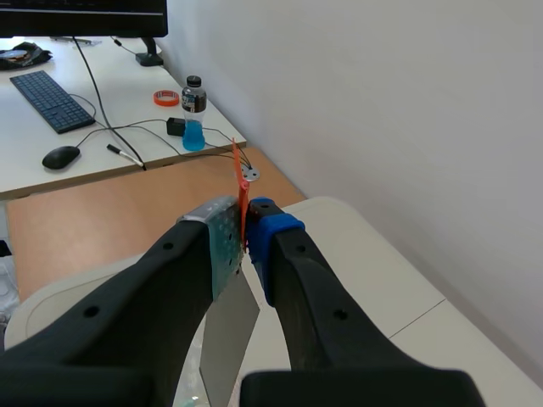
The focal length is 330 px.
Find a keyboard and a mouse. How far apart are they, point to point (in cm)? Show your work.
Keyboard: at (49, 99), depth ≈ 110.0 cm
Mouse: at (57, 158), depth ≈ 88.5 cm
Gap in the image plane ≈ 28.5 cm
Depth gap = 110.0 − 88.5 = 21.5 cm
Straight-line distance = √(gap in the image plane² + depth gap²) = √(28.5² + 21.5²) = 35.7 cm
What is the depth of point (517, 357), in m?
0.585
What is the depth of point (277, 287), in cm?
10.1
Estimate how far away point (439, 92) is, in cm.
56.7
